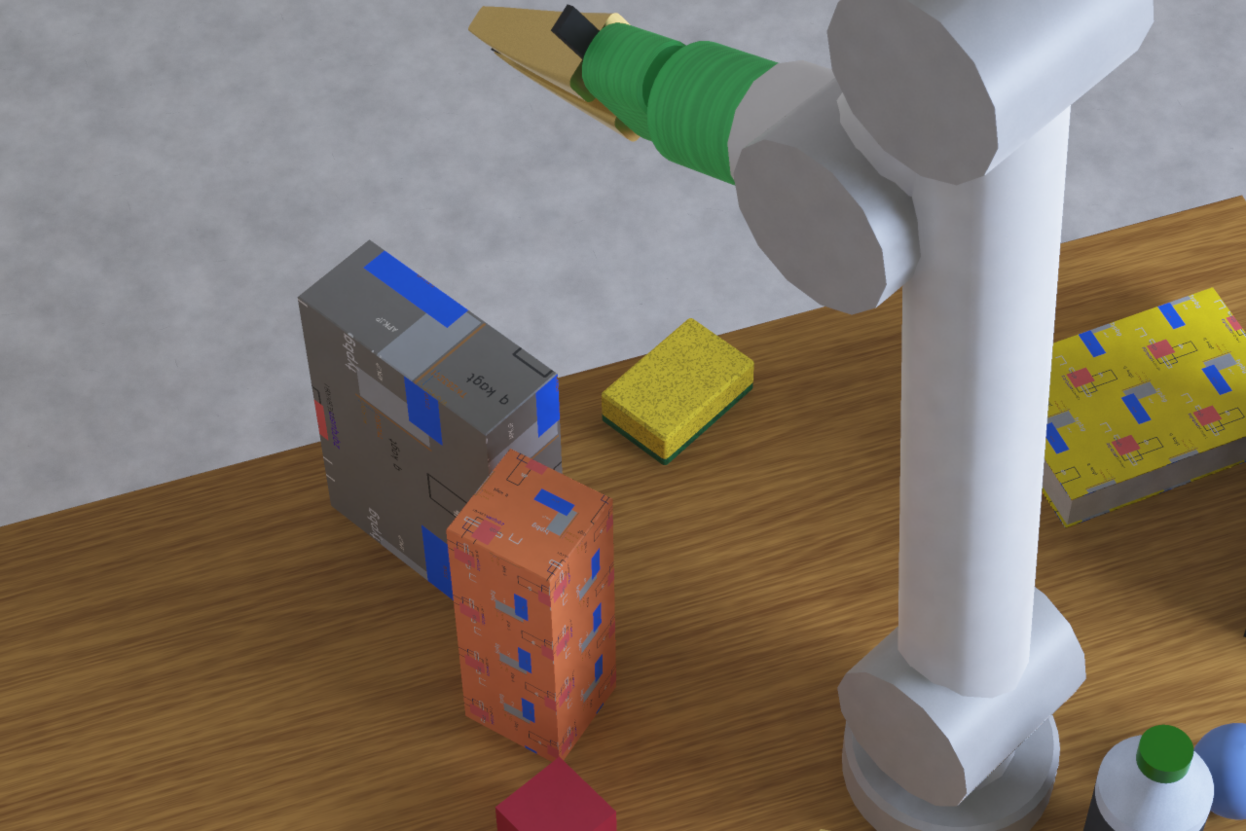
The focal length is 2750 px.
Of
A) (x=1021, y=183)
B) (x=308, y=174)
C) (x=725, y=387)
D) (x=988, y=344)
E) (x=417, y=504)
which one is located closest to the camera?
(x=1021, y=183)

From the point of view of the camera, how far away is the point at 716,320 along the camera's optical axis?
288.8 cm

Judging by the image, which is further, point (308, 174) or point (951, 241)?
point (308, 174)

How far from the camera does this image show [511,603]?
60.77 inches

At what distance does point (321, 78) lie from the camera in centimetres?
310.6

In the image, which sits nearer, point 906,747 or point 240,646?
point 906,747

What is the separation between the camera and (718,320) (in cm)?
288.8

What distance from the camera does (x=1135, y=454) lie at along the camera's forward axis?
1759mm

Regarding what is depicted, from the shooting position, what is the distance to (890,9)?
3.797 feet

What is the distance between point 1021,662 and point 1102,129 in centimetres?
161.4

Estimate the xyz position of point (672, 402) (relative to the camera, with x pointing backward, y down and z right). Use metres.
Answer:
(-1.791, -0.009, 0.032)

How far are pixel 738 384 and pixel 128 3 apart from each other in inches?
62.34

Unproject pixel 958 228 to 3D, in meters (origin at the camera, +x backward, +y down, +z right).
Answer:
(-1.250, -0.085, 0.153)

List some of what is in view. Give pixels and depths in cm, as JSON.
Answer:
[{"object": "box", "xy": [534, 604], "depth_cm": 152.9}]

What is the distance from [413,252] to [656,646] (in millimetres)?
1300

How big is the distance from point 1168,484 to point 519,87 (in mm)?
1459

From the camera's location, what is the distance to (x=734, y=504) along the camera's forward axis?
1.777 meters

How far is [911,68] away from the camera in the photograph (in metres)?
1.171
